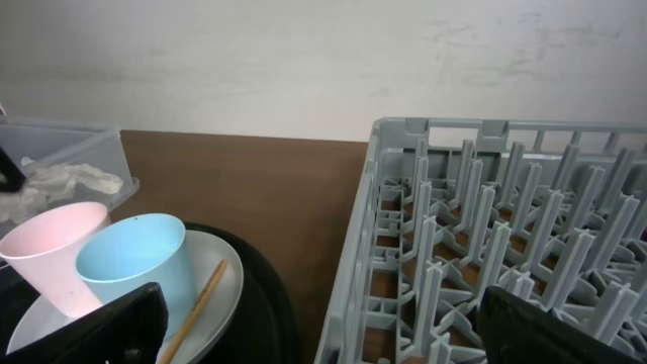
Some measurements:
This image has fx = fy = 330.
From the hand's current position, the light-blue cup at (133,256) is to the left.
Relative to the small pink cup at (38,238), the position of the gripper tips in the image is lower.
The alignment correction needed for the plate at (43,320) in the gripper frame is 24.5 centimeters left and 15.9 centimeters down.
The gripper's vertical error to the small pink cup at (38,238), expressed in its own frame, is 8.8 centimeters down.
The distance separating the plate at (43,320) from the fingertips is 32.2 centimeters.
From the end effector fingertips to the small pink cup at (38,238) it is 30.2 centimeters.
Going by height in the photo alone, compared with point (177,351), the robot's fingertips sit higher.
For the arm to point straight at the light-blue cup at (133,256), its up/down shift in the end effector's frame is 10.6 centimeters down.
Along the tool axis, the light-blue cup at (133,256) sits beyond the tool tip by 15.7 centimeters.
